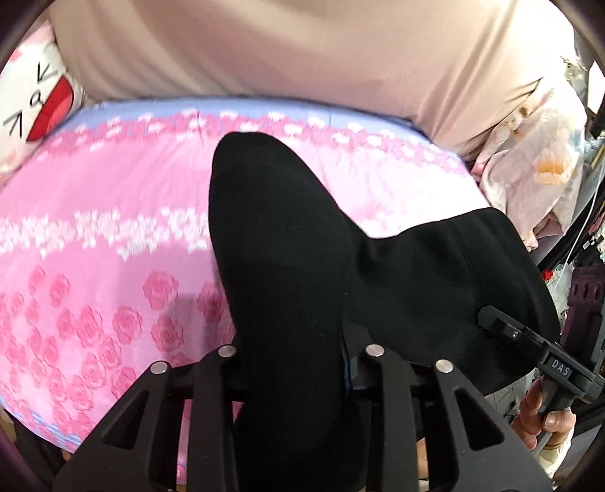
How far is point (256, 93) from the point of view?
47.7 cm

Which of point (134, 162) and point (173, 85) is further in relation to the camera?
point (173, 85)

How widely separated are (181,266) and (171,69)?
1.588 ft

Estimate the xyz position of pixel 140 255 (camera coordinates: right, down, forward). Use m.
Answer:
(-0.173, 0.009, 0.207)

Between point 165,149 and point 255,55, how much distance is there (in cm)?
27.7

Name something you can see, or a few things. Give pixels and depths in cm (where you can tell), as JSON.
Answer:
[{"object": "beige curtain", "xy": [303, 49], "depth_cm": 34.4}, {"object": "pink rose bedsheet", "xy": [95, 227]}]

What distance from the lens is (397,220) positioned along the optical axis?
34.2cm

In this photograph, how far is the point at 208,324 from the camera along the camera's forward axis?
7.46 inches

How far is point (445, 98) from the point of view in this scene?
445mm

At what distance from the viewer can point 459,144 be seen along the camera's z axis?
571 mm

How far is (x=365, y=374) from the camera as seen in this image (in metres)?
0.071

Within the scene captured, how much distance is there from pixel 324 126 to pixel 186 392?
538 mm

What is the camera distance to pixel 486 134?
511mm

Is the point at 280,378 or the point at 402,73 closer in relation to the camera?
the point at 280,378

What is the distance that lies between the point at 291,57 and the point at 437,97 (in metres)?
0.394

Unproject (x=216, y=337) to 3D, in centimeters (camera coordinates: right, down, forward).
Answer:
(-7.6, 7.9, 18.5)

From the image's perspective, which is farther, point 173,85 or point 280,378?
point 173,85

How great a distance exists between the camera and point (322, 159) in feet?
1.293
